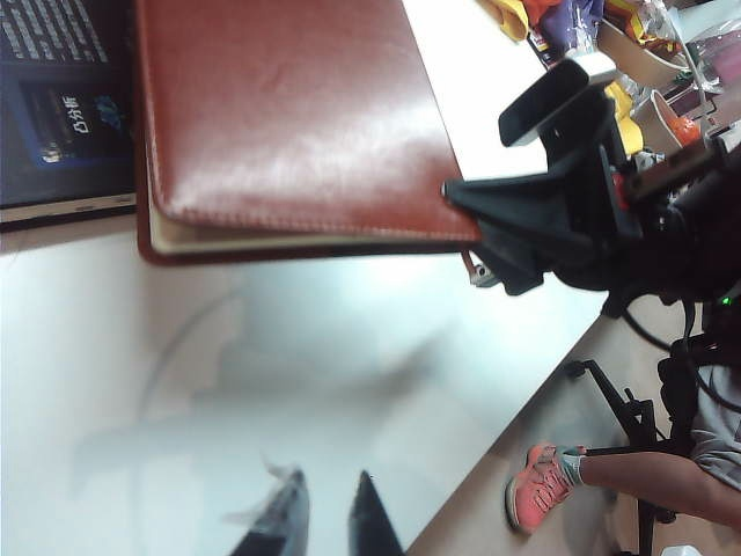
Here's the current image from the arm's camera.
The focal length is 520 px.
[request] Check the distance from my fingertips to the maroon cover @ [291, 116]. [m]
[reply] 0.167m
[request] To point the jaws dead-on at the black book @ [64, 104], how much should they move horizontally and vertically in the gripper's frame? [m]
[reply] left by 0.142m and up by 0.030m
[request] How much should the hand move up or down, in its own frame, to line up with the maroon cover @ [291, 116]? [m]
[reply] up by 0.032m
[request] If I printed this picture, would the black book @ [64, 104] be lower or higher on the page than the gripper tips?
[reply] higher
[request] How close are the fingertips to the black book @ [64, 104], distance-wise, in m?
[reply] 0.241m
